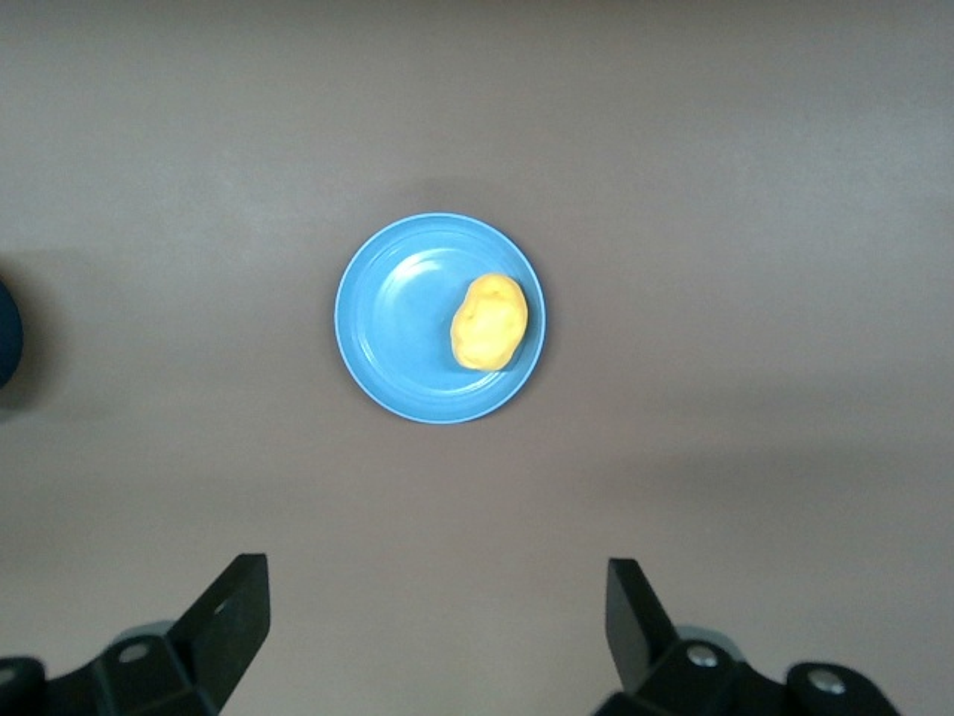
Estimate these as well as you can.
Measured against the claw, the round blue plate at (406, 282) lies left.
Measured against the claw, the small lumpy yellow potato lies right.
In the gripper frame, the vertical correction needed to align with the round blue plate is 88mm up.
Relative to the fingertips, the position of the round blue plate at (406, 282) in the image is higher.
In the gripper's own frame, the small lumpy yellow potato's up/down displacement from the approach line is 48mm up.
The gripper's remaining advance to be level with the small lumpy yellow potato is 360mm.
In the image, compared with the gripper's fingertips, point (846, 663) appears lower.
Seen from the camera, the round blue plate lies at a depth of 561mm.
